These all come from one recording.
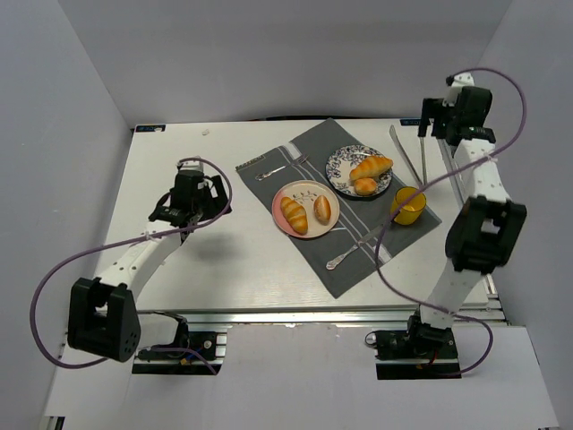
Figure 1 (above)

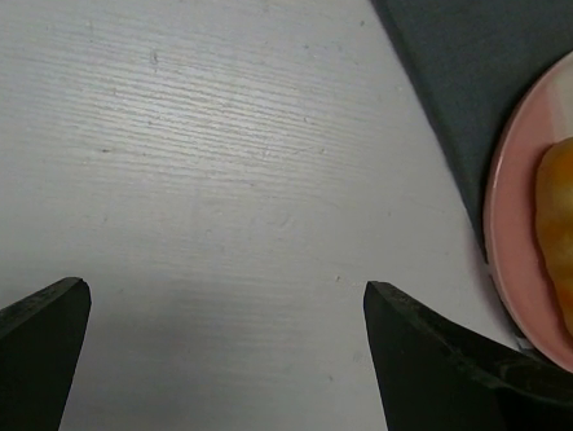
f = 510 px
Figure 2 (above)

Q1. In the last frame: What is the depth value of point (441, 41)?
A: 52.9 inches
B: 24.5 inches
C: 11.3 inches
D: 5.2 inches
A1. C

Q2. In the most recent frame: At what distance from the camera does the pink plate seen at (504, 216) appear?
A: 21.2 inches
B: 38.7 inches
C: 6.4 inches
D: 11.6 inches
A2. D

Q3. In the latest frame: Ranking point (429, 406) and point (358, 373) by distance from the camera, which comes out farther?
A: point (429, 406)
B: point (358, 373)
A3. B

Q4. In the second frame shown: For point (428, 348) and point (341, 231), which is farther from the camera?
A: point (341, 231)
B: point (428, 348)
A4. A

